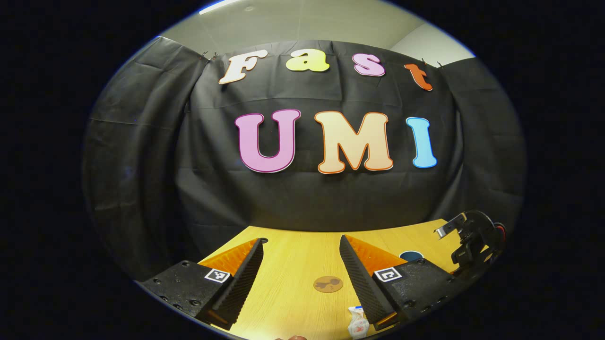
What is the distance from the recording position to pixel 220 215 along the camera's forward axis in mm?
669

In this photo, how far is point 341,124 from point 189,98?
891 millimetres

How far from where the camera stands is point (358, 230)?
65.1 cm

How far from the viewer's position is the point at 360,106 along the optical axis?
58.8 centimetres

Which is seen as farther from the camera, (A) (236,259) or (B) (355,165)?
(B) (355,165)

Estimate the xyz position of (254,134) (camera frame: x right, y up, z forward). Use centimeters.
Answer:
(-21.2, 19.6, 63.5)

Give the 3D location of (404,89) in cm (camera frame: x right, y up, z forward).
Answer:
(55.1, 51.2, 54.9)

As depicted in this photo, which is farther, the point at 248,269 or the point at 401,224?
the point at 401,224

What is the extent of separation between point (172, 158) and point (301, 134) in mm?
721

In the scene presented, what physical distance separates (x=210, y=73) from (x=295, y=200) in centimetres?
100.3

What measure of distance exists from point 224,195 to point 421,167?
0.992 m

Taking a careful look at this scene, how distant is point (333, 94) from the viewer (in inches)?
23.32

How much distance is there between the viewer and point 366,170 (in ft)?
2.013

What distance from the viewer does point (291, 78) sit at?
59.6 cm

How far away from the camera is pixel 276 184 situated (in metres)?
0.662

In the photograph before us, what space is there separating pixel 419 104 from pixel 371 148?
0.444 metres

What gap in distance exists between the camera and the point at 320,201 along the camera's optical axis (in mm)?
657

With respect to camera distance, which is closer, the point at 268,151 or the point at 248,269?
the point at 248,269

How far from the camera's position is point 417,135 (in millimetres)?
557

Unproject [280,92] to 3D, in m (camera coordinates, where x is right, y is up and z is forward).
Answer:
(-0.104, 0.429, 0.608)

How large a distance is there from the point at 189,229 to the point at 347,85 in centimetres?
119.1
